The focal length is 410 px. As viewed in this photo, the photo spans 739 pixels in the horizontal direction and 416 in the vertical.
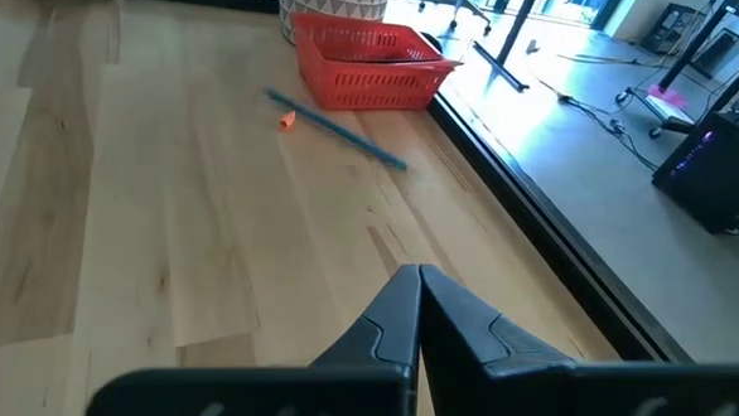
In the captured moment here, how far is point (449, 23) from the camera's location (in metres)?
3.461

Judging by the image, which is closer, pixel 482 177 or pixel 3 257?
pixel 3 257

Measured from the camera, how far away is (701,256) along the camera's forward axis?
1.949 meters

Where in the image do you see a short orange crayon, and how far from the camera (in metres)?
(288,117), 0.376 metres

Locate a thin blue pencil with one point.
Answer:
[337, 129]

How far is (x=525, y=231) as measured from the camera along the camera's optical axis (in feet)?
1.156

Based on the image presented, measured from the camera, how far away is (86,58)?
379 mm

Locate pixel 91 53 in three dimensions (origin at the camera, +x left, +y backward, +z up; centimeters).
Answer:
(25.7, -38.6, 14.3)

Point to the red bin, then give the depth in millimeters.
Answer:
(370, 66), 392 millimeters

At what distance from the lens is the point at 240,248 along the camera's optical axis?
267mm

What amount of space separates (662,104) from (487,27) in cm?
151.1

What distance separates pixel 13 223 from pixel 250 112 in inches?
7.74

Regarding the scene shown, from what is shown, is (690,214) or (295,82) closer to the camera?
(295,82)

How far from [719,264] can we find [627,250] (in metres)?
0.552

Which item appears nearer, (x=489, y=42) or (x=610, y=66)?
(x=489, y=42)

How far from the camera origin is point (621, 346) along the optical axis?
0.280 meters

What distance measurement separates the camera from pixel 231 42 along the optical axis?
0.472 metres

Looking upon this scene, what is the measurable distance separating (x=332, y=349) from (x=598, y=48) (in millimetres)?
4946

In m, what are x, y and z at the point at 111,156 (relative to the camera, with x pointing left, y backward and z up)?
(0.184, -0.298, 0.036)

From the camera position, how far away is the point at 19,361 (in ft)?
0.626
